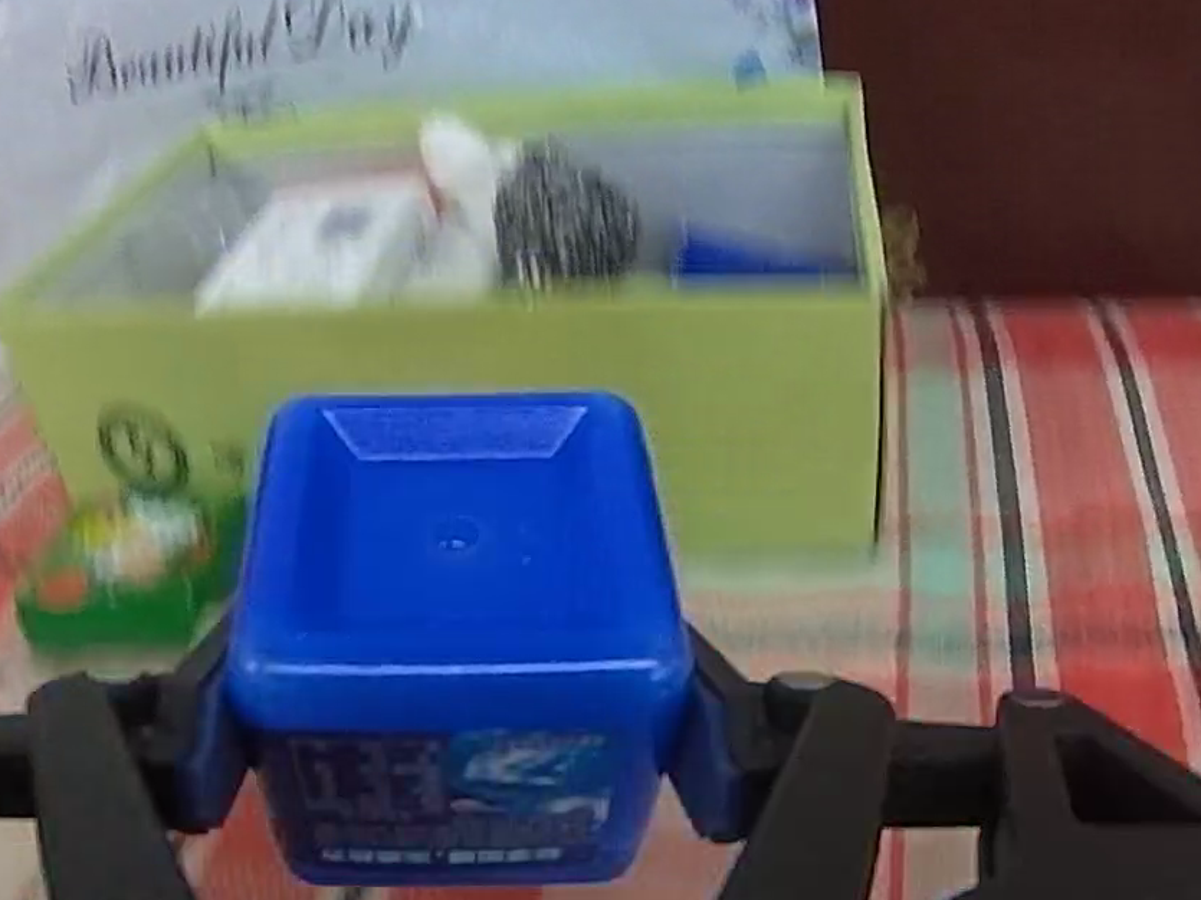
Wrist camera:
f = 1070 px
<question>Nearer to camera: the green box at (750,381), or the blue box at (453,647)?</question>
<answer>blue box</answer>
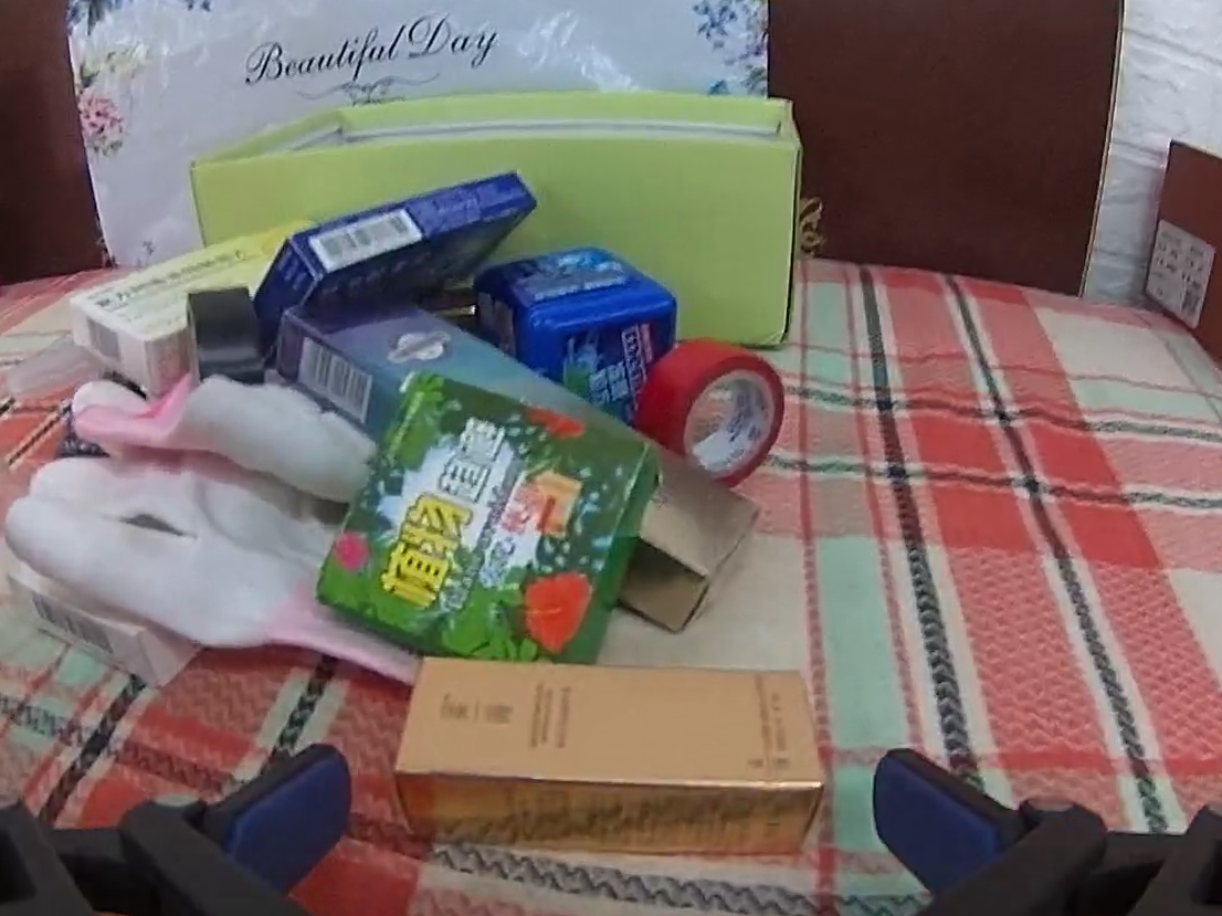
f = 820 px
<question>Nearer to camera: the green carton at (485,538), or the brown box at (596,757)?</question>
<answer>brown box</answer>
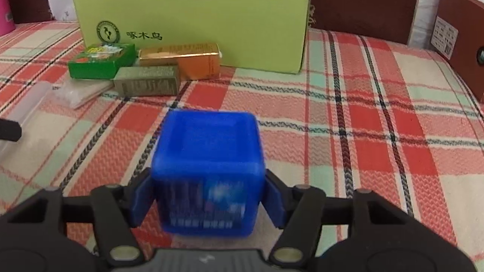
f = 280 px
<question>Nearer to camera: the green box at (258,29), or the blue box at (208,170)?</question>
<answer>blue box</answer>
